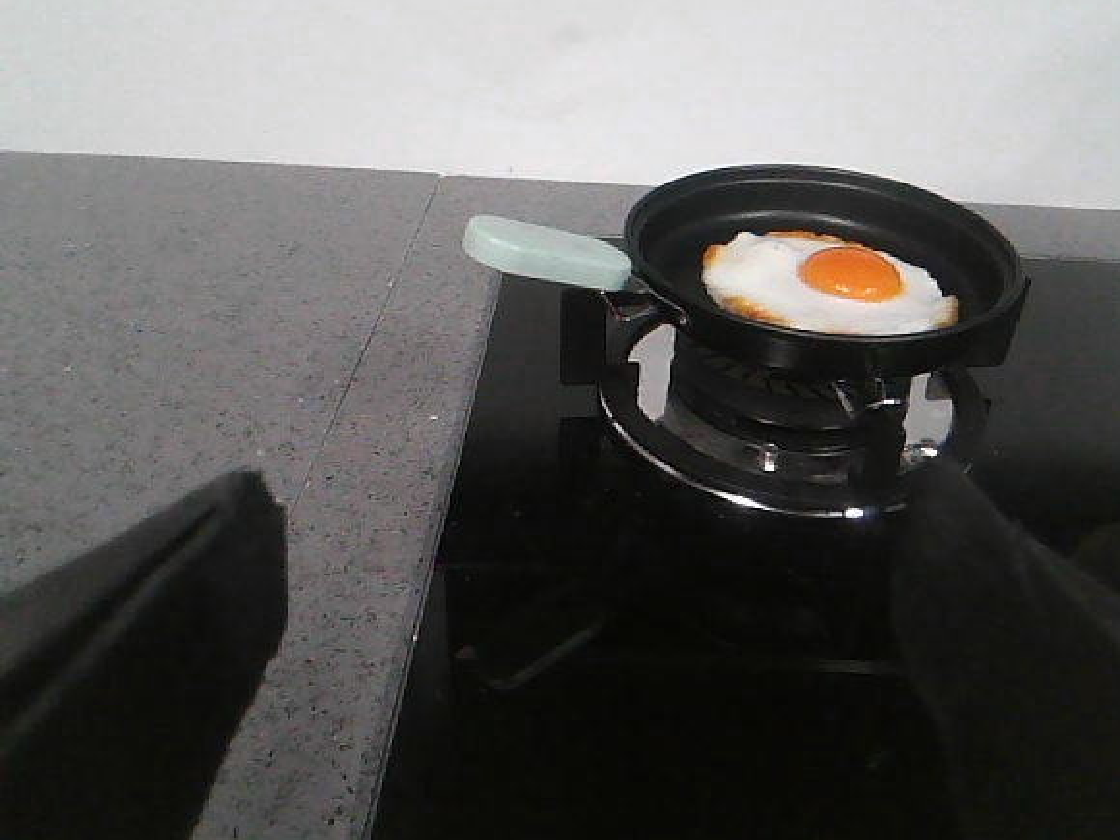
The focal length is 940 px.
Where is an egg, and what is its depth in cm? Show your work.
Pixel: (813, 282)
Endpoints: (704, 265), (956, 304)
Size in the image = √((956 − 704)² + (304 − 265)²) = 255 px
Physical size ≈ 10.7 cm
Distance from the camera = focal length × physical size ÷ size in the image = 940 × 10.7 ÷ 255 = 39.4 cm
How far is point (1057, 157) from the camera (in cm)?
68.5
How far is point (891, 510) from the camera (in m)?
0.383
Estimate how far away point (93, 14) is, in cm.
62.2
